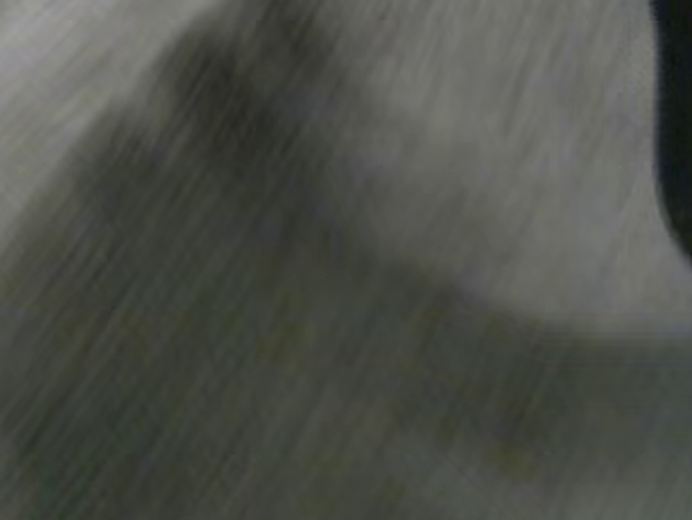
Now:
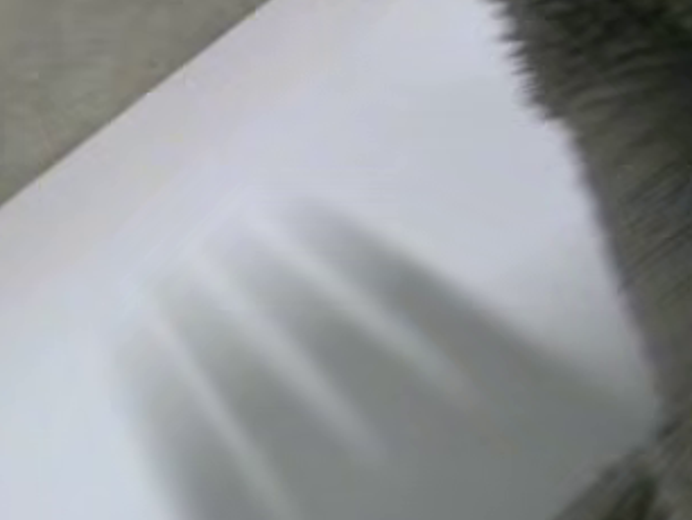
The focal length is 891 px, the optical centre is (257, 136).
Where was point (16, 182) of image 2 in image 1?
out of view
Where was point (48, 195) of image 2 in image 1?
out of view
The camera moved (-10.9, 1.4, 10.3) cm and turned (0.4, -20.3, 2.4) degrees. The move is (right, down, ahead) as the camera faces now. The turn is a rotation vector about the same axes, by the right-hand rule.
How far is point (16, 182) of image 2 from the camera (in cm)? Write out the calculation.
Same point in image 1: out of view, so can't triangulate
Depth: about 58.7 cm
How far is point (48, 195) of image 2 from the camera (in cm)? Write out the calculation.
Same point in image 1: out of view, so can't triangulate
Depth: about 55.1 cm
